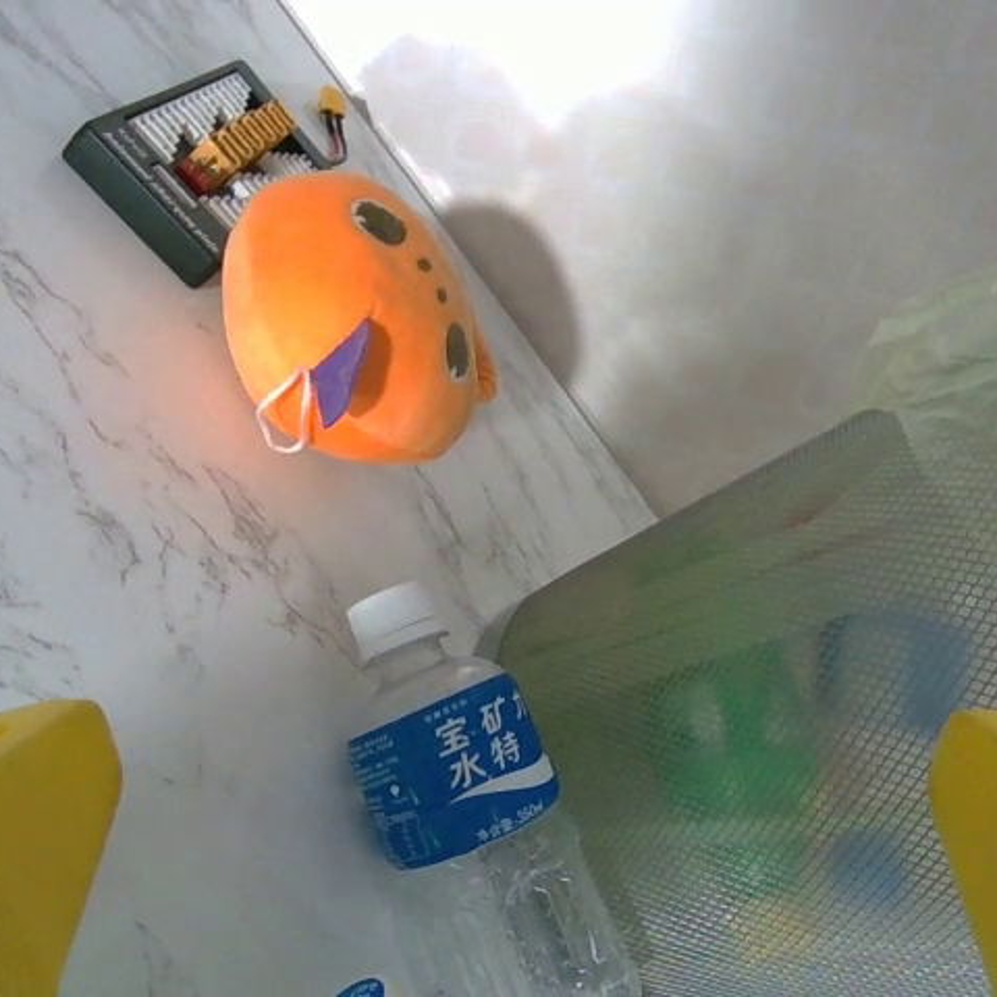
**Question:** Is the gripper's left side, from the camera's view, the side facing the orange plush toy?
**Answer:** yes

**Question:** Is nudging the orange plush toy to the left in the camera frame the way to close the gap between it and the gripper?
**Answer:** no

